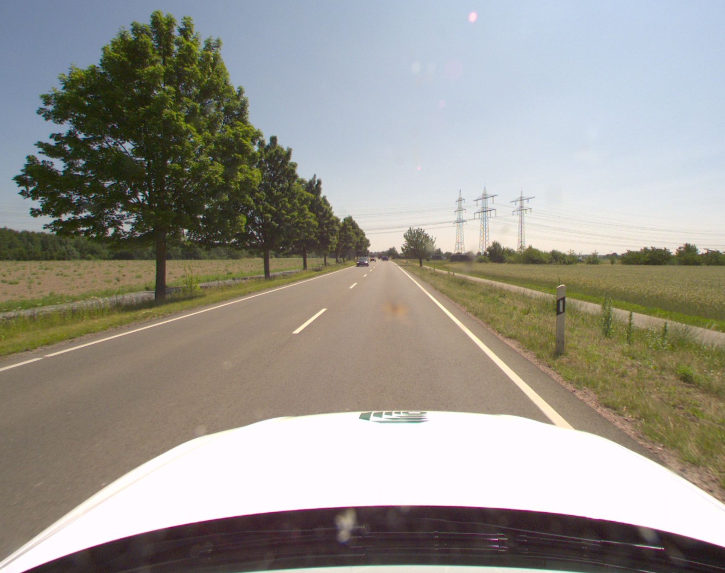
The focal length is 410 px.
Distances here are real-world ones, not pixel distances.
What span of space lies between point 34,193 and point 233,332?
36.8 feet

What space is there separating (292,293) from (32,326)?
9087mm

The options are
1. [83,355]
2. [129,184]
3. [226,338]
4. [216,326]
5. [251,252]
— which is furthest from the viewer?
[251,252]

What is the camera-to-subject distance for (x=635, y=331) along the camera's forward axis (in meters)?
10.1

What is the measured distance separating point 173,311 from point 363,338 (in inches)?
298

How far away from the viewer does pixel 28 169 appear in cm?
1447

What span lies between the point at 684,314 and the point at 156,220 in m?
20.0

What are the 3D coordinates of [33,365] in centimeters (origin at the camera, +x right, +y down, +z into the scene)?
(-484, 113, 656)

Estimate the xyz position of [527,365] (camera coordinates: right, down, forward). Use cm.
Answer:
(232, 109, 575)

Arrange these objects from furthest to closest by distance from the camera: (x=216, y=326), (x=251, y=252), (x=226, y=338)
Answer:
(x=251, y=252) → (x=216, y=326) → (x=226, y=338)

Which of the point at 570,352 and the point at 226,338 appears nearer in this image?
the point at 570,352

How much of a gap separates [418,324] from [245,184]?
1090cm

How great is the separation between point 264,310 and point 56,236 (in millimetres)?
9771

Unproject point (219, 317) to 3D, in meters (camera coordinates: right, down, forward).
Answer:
(-3.71, 0.77, 11.22)

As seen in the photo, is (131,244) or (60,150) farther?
(131,244)

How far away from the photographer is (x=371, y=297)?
51.9 ft

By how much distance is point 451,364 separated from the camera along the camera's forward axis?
19.3ft

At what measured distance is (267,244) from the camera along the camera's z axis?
103ft

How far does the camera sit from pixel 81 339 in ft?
28.4

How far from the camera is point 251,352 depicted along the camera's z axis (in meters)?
6.96

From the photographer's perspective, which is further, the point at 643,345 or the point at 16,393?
the point at 643,345

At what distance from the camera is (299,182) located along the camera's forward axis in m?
34.4

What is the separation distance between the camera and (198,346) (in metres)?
7.51
